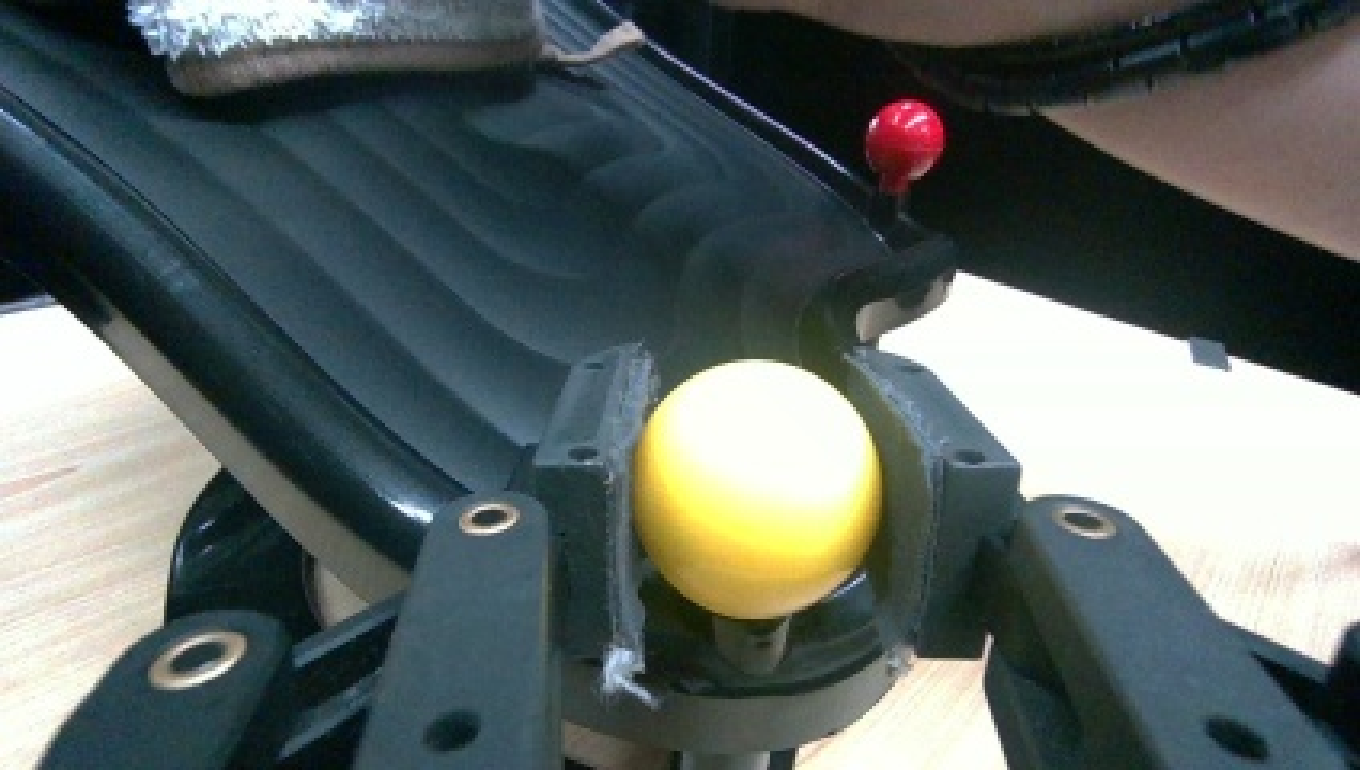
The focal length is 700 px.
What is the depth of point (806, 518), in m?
0.08
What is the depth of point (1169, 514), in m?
0.31
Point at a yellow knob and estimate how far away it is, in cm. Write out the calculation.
Position in the image: (758, 486)
Opposite edges: (649, 414), (846, 578)
Size in pixels = sqrt((846 - 649)^2 + (578 - 414)^2) = 256 px
True size ≈ 3.2 cm
Depth = focal length * true size / size in pixels = 700 * 3.2 / 256 = 8.8 cm
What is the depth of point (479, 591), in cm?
6.2
